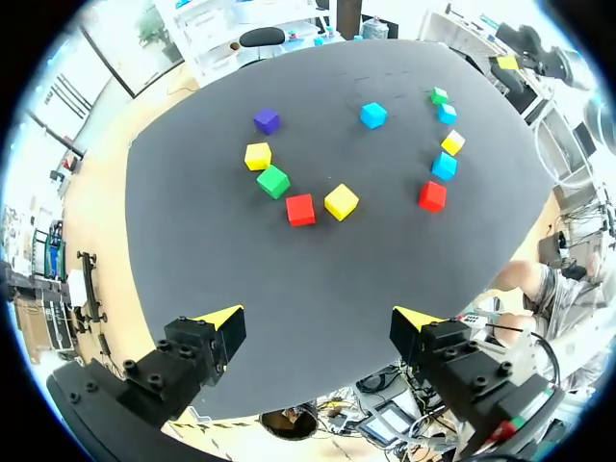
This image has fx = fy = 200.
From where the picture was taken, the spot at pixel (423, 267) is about twenty-five centimetres away.
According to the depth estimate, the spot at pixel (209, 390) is twenty-two centimetres from the camera.
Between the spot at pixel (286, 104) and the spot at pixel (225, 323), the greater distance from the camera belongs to the spot at pixel (286, 104).
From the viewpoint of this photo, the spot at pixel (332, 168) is twenty-eight centimetres away.
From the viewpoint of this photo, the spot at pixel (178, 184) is twenty-nine centimetres away.
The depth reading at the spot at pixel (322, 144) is twenty-nine centimetres.
